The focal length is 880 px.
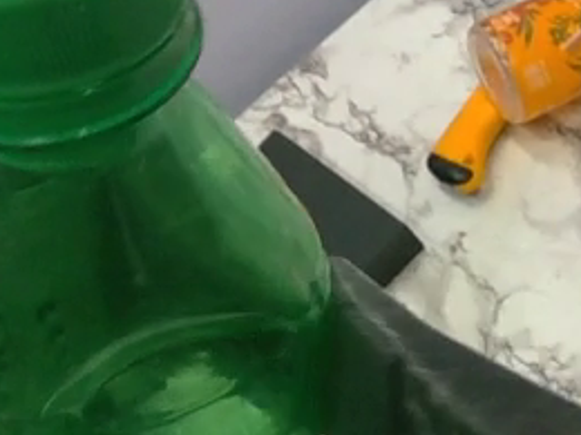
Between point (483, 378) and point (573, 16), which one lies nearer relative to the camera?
point (483, 378)

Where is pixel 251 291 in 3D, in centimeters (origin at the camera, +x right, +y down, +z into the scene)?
(-0.5, 0.9, 11.1)

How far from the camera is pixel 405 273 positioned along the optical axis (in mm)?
534

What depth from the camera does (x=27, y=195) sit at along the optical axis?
0.093 metres

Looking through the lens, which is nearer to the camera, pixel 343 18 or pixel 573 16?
pixel 573 16

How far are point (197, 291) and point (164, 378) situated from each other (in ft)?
0.039

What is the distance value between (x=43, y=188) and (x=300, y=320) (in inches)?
1.64

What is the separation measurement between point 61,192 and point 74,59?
0.81 inches

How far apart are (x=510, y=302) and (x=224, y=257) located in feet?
1.314

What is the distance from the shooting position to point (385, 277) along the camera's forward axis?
530 millimetres

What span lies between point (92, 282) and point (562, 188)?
17.42 inches

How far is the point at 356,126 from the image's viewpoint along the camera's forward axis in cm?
63.0

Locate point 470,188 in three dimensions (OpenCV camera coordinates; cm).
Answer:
(10.2, -1.8, 52.7)

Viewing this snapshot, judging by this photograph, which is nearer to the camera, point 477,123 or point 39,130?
point 39,130

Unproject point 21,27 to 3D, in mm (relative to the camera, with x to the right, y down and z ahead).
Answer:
(-23, -16, 73)

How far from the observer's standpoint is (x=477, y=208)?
53.2 centimetres

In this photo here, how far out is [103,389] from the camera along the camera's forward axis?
107mm

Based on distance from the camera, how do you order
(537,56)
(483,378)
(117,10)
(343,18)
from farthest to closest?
(343,18) > (537,56) > (483,378) > (117,10)

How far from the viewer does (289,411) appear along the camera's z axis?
12.2 cm

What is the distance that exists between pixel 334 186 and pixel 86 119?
490 mm

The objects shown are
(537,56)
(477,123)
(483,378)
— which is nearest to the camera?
(483,378)

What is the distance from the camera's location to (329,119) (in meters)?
0.653

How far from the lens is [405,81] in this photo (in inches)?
24.75
